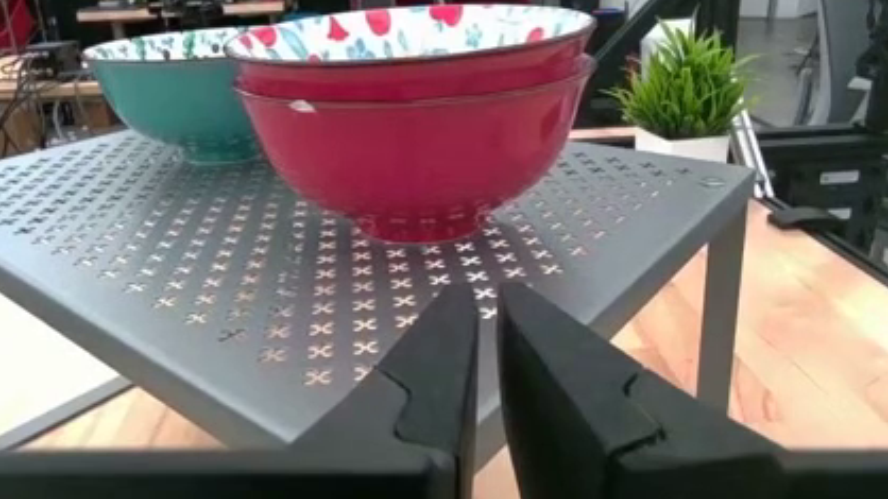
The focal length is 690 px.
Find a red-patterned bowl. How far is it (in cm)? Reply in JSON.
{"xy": [366, 64], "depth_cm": 17.6}
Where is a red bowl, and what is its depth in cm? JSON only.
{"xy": [408, 164], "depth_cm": 18.7}
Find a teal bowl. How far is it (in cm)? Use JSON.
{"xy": [162, 73], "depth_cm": 28.3}
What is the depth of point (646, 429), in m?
0.06
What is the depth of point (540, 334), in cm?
8.5
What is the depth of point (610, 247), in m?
0.21
